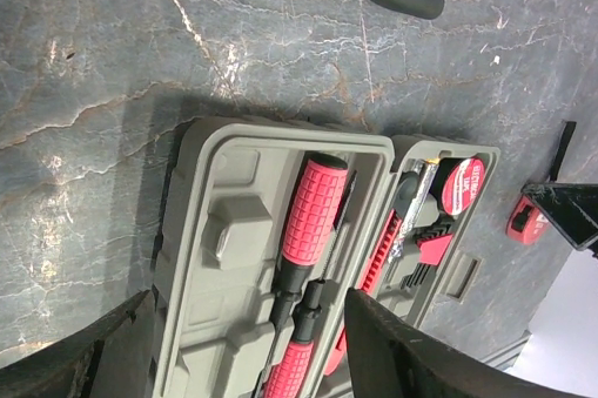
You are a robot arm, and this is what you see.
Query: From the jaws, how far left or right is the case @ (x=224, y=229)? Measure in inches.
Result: left by 0.4
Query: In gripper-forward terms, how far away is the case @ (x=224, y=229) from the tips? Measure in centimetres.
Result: 5.0
